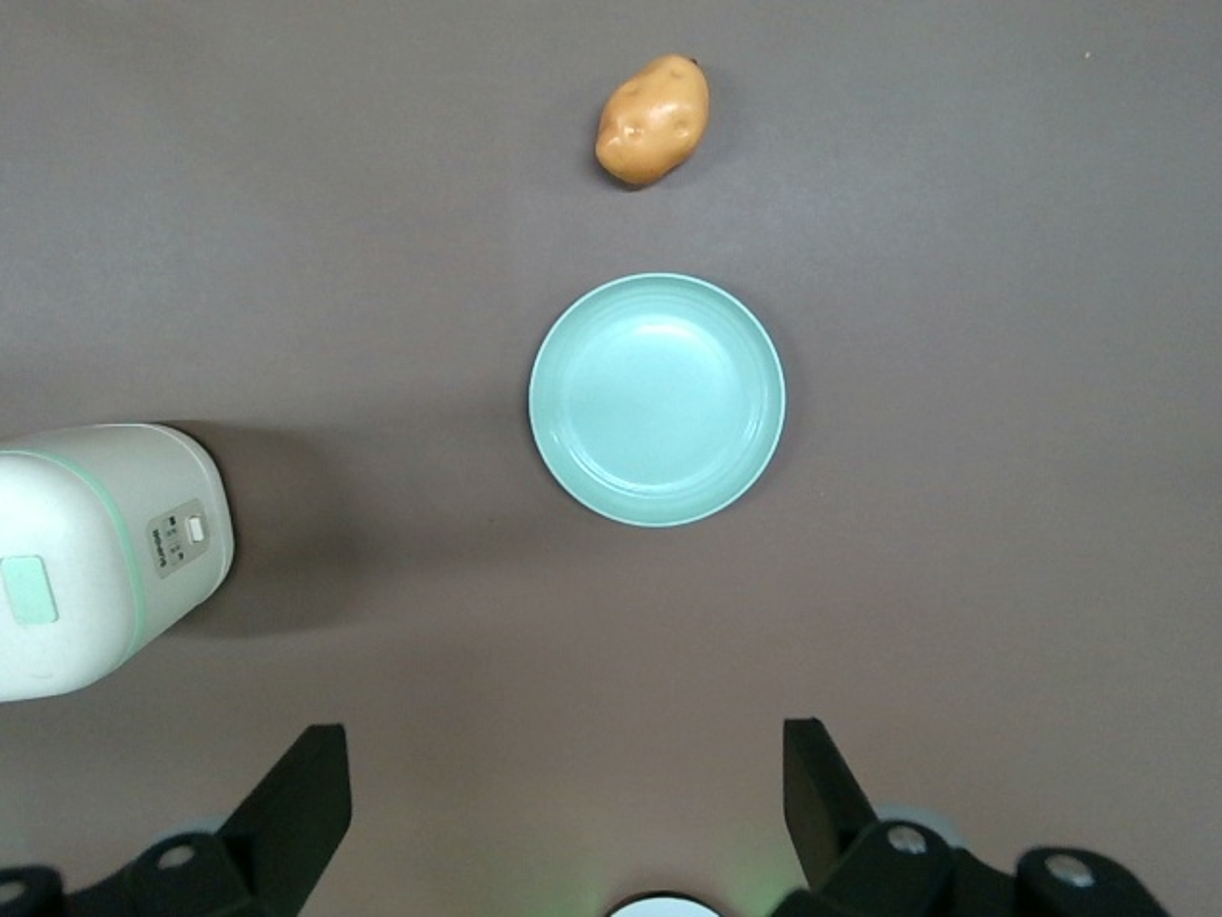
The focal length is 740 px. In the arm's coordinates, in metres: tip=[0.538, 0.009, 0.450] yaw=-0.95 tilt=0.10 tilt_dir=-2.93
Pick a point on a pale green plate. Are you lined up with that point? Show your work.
Pale green plate: pixel (653, 396)
Where the gripper would land: (632, 403)
Gap right in the image: about 0.018 m
Gap up in the image: about 0.006 m
Image right, in the arm's axes = (cos(yaw), sin(yaw)) = (cos(-0.95), sin(-0.95)) = (0.582, -0.813)
Image up, in the arm's axes = (-sin(yaw), cos(yaw)) = (0.813, 0.582)
Move = gap right * image right + gap up * image up = 0.018 * (0.582, -0.813) + 0.006 * (0.813, 0.582) = (0.015, -0.011) m
New position = tip + move = (0.538, 0.009) + (0.015, -0.011) = (0.553, -0.002) m
Distance to move = sqrt(0.015^2 + (-0.011)^2) = 0.019 m
Lined up (within 0.02 m)? 0.019 < 0.02, so yes
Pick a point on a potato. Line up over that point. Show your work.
Potato: pixel (653, 121)
Where the gripper would land: (632, 403)
Gap right in the image: about 0.020 m
Gap up in the image: about 0.201 m
Image right, in the arm's axes = (cos(yaw), sin(yaw)) = (cos(-0.95), sin(-0.95)) = (0.582, -0.813)
Image up, in the arm's axes = (-sin(yaw), cos(yaw)) = (0.813, 0.582)
Move = gap right * image right + gap up * image up = 0.020 * (0.582, -0.813) + 0.201 * (0.813, 0.582) = (0.175, 0.101) m
New position = tip + move = (0.538, 0.009) + (0.175, 0.101) = (0.713, 0.110) m
Distance to move = sqrt(0.175^2 + 0.101^2) = 0.202 m
Lined up before moving (within 0.02 m)? 0.202 >= 0.02, so no
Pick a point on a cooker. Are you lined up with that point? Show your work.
Cooker: pixel (96, 554)
Where the gripper would land: (632, 403)
Gap right in the image: about -0.332 m
Gap up in the image: about -0.064 m
Image right, in the arm's axes = (cos(yaw), sin(yaw)) = (cos(-0.95), sin(-0.95)) = (0.582, -0.813)
Image up, in the arm's axes = (-sin(yaw), cos(yaw)) = (0.813, 0.582)
Move = gap right * image right + gap up * image up = -0.332 * (0.582, -0.813) + (-0.064) * (0.813, 0.582) = (-0.245, 0.233) m
New position = tip + move = (0.538, 0.009) + (-0.245, 0.233) = (0.293, 0.242) m
Distance to move = sqrt((-0.245)^2 + 0.233^2) = 0.338 m
Lined up (within 0.02 m)? 0.338 >= 0.02, so no
